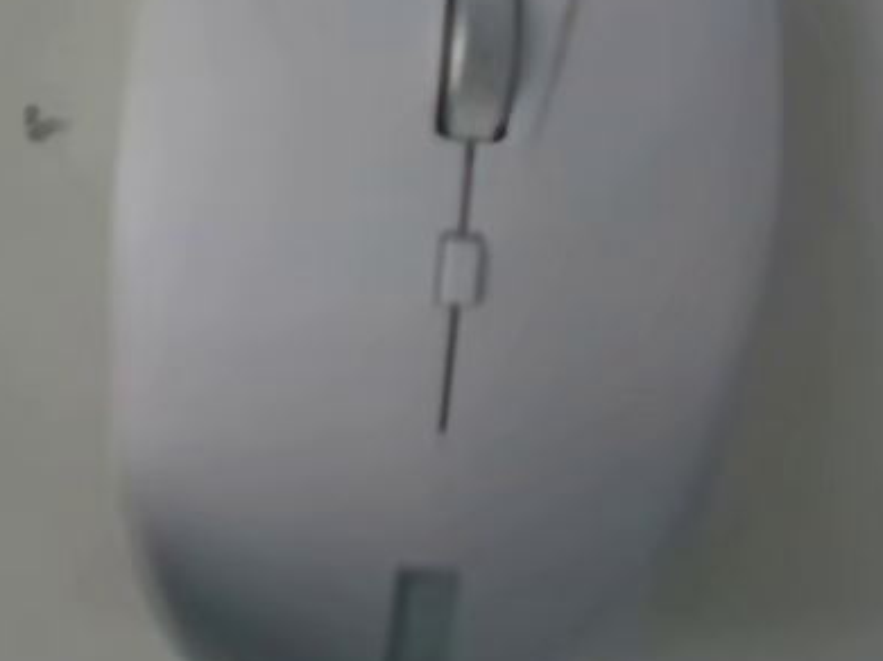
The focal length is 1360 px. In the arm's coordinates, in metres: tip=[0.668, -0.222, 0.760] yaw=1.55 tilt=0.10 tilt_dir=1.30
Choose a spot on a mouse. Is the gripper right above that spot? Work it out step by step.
Mouse: at (444, 256)
Where the gripper would land: (380, 463)
Gap right in the image ≈ 0.007 m
Gap up in the image ≈ 0.020 m
Image right, in the arm's axes = (cos(yaw), sin(yaw)) = (cos(1.55), sin(1.55)) = (0.021, 1.000)
Image up, in the arm's axes = (-sin(yaw), cos(yaw)) = (-1.000, 0.021)
Move = gap right · image right + gap up · image up = 0.007 · (0.021, 1.000) + 0.020 · (-1.000, 0.021) = (-0.020, 0.007) m
Goal = tip + move = (0.668, -0.222) + (-0.020, 0.007) = (0.648, -0.215) m
Length of the move = √((-0.020)² + 0.007²) = 0.021 m
Lined up (within 0.02 m)? 0.021 ≥ 0.02, so no
